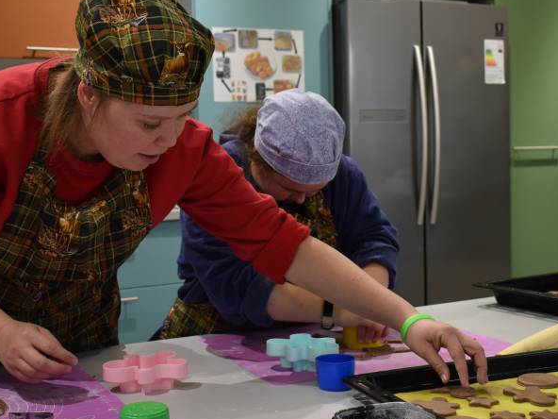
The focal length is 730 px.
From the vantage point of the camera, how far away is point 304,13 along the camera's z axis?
3.33 metres

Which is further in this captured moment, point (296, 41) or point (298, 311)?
point (296, 41)

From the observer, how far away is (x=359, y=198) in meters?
1.77

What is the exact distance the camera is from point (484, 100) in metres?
3.64

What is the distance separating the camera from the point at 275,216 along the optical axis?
54.4 inches

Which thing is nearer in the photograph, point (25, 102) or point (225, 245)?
point (25, 102)

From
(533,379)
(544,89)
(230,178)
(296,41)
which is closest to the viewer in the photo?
(533,379)

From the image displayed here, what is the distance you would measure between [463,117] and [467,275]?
31.0 inches

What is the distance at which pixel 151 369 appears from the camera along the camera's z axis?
3.81ft

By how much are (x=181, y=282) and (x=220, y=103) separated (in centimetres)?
79

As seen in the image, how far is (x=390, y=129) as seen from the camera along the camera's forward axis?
3.39m

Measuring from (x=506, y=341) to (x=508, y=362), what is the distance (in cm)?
24

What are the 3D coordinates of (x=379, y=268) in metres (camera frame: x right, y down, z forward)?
(0.24, 0.14, 1.72)

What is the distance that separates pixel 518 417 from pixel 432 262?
259 centimetres

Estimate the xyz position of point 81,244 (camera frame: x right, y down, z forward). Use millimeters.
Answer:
(-331, 59, 1219)

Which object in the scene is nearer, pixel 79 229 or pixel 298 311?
pixel 79 229

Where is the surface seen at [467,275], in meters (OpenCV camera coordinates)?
(0.94, 0.33, 3.66)

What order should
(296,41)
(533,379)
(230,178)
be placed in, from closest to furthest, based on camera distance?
(533,379), (230,178), (296,41)

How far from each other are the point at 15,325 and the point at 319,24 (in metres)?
2.56

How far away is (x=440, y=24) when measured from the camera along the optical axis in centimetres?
349

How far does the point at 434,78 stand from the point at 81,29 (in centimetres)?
257

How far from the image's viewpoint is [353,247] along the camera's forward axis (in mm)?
1772

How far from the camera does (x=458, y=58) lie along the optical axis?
3554 mm
